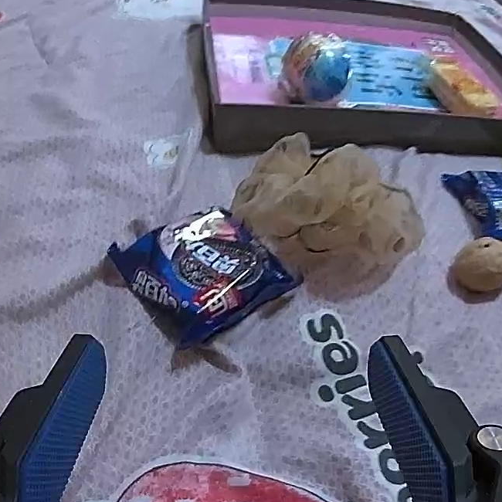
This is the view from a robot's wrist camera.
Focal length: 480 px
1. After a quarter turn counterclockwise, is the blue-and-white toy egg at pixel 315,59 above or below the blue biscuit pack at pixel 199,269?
above
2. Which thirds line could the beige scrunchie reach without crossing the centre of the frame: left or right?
right
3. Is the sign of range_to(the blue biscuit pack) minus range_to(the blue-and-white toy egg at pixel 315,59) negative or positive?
negative
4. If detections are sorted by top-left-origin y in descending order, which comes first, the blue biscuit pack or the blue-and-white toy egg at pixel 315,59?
the blue biscuit pack
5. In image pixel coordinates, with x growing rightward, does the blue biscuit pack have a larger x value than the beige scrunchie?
no
